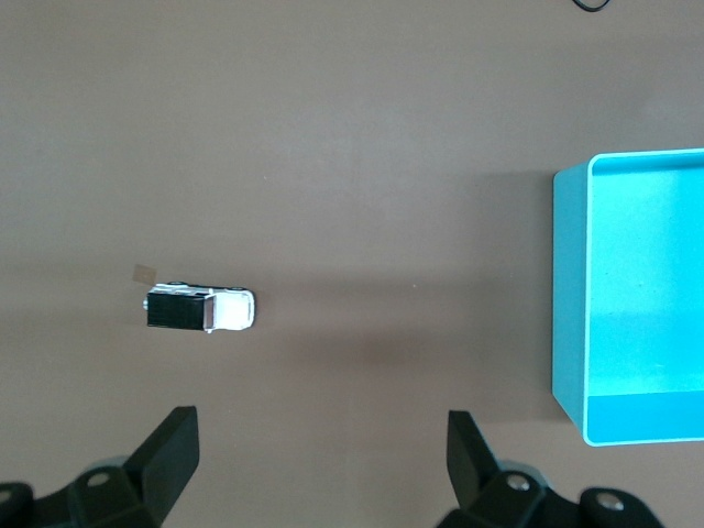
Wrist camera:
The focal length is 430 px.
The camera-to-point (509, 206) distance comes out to 54 centimetres.
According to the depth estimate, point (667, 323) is 55 centimetres from the camera.
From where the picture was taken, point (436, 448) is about 58 centimetres away.
